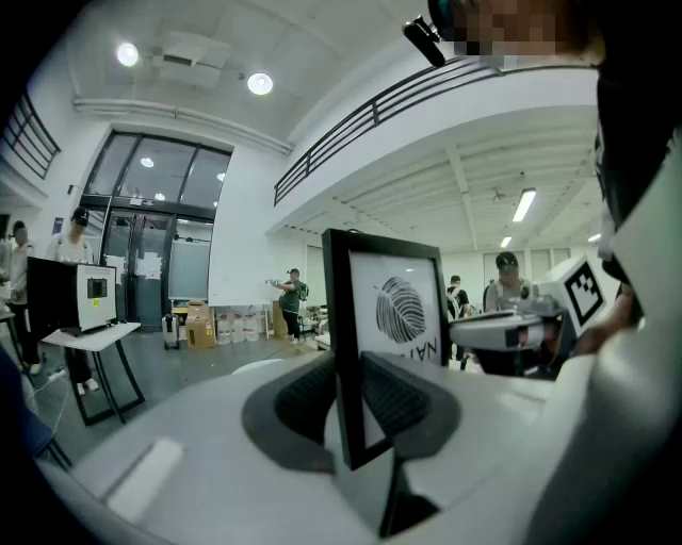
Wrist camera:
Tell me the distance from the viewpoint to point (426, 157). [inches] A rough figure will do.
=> About 59 in
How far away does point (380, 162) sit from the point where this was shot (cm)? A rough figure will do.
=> About 144 cm
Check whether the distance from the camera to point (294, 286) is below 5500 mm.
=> Yes
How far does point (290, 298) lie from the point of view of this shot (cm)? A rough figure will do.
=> About 340 cm
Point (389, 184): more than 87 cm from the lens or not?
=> Yes
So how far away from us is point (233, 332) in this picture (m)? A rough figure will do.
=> About 2.63 m
